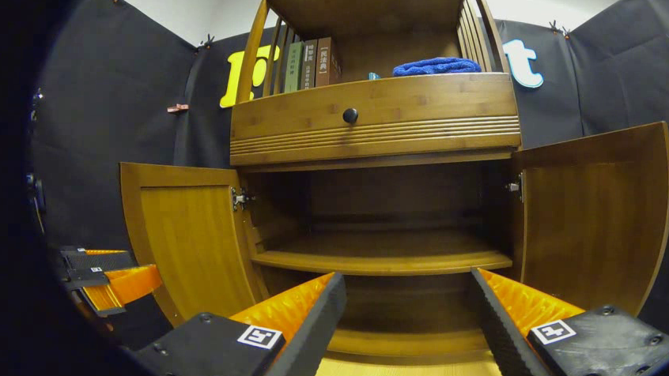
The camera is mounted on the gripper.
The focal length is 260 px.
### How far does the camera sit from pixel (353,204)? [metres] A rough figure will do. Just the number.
0.91

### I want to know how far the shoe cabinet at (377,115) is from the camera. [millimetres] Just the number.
419

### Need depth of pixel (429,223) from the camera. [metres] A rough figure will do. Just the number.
0.84

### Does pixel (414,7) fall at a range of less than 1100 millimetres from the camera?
Yes.

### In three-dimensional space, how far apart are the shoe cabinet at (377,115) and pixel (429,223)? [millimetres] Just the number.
570

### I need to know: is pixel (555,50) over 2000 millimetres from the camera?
No.

